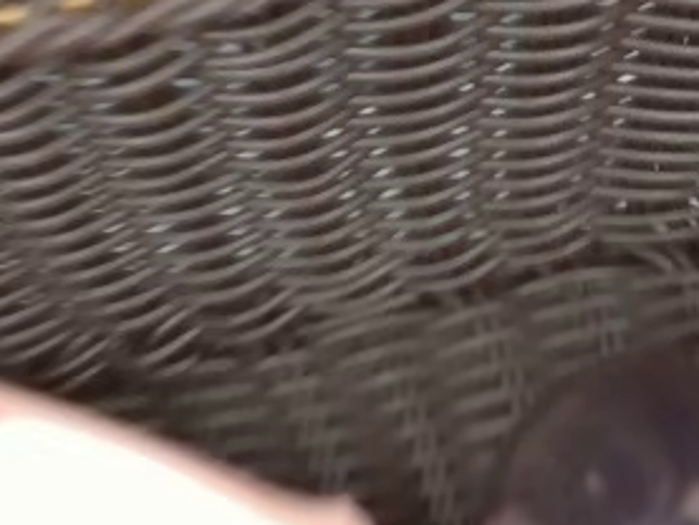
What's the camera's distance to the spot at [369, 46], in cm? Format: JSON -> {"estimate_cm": 25.2}
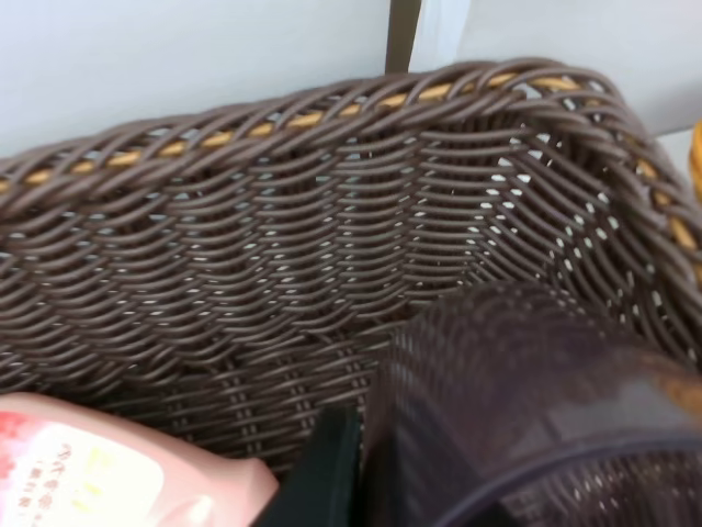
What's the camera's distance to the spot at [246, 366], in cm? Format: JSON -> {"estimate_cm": 23.8}
